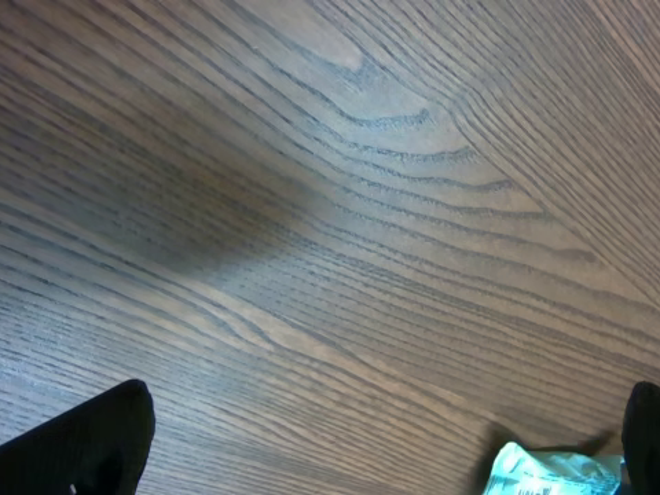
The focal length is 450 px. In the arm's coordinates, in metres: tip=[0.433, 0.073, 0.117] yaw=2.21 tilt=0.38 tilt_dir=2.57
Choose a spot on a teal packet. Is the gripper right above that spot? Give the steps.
Teal packet: pixel (531, 473)
Going straight down, the gripper lands at: (286, 238)
Error right in the image ≈ 0.160 m
Error up in the image ≈ -0.187 m
Image right, in the arm's axes = (cos(yaw), sin(yaw)) = (cos(2.21), sin(2.21)) = (-0.597, 0.803)
Image up, in the arm's axes = (-sin(yaw), cos(yaw)) = (-0.803, -0.597)
Move = error right × image right + error up × image up = 0.160 × (-0.597, 0.803) + (-0.187) × (-0.803, -0.597) = (0.055, 0.240) m
Goal = tip + move = (0.433, 0.073) + (0.055, 0.240) = (0.488, 0.313) m
Length of the move = √(0.055² + 0.240²) = 0.246 m
Lined up (within 0.02 m)? 0.246 ≥ 0.02, so no
